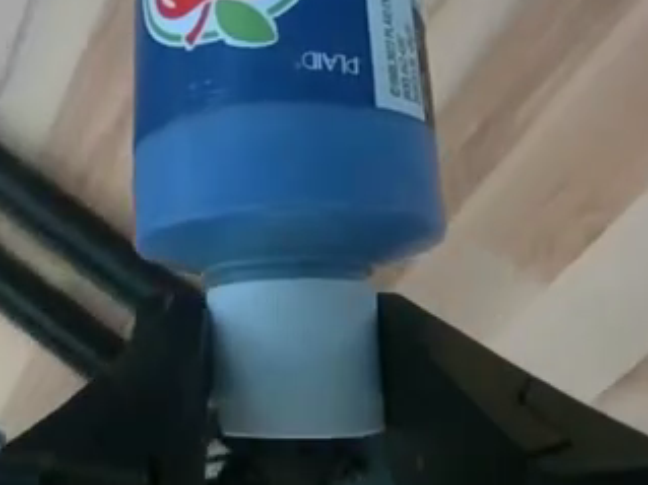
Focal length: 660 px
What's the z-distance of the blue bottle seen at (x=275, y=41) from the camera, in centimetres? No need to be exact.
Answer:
9 centimetres.
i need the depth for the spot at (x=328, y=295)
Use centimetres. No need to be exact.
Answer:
9 centimetres.
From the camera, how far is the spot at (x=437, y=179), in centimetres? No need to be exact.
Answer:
10 centimetres.
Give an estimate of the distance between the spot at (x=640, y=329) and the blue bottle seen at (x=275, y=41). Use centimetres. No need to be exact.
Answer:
22 centimetres.
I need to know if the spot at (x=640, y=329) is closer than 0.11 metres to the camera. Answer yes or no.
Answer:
No.
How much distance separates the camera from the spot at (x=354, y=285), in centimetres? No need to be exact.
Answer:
10 centimetres.
